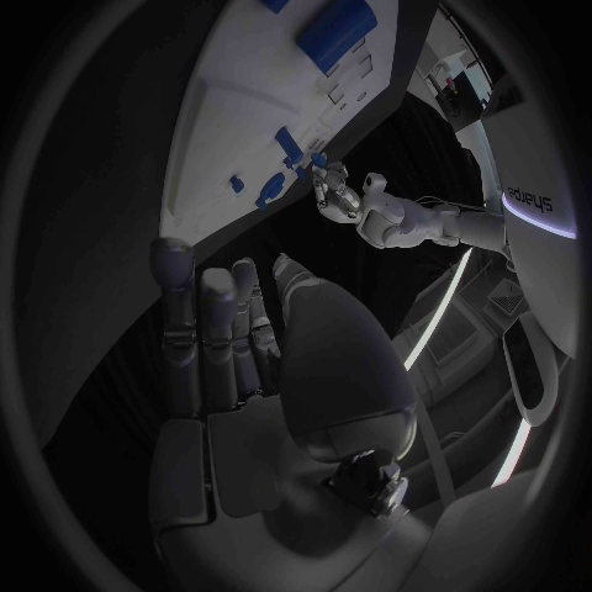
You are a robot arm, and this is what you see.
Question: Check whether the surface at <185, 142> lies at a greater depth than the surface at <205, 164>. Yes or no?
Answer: no

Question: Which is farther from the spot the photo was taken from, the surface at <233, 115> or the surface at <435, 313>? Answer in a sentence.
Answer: When the surface at <233, 115> and the surface at <435, 313> are compared by camera distance, the farther is the surface at <435, 313>.

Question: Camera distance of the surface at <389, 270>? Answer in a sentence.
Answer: The camera is separated from the surface at <389, 270> by 112.6 cm.

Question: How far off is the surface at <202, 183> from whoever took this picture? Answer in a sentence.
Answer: The camera sees the surface at <202, 183> at a depth of 13.4 cm.

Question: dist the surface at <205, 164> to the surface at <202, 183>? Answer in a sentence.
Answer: The direct distance between the surface at <205, 164> and the surface at <202, 183> works out to 2.1 cm.

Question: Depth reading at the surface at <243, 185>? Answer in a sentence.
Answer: Looking through the camera, the surface at <243, 185> is about 17.6 cm away.

